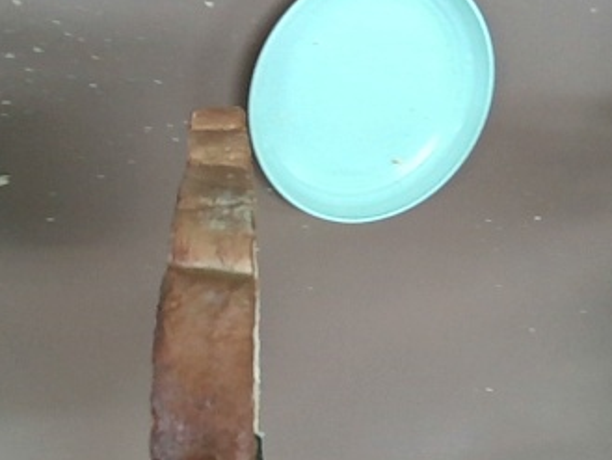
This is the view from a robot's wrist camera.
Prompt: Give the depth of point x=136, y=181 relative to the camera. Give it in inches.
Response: 20.2 in.

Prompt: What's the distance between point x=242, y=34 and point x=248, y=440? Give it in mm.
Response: 416 mm.

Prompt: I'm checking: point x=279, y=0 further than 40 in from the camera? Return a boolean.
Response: False

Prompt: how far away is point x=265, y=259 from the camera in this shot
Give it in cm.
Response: 58.4 cm.

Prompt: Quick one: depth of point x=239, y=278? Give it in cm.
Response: 12.5 cm.

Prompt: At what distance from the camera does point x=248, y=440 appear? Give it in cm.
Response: 12.0 cm.

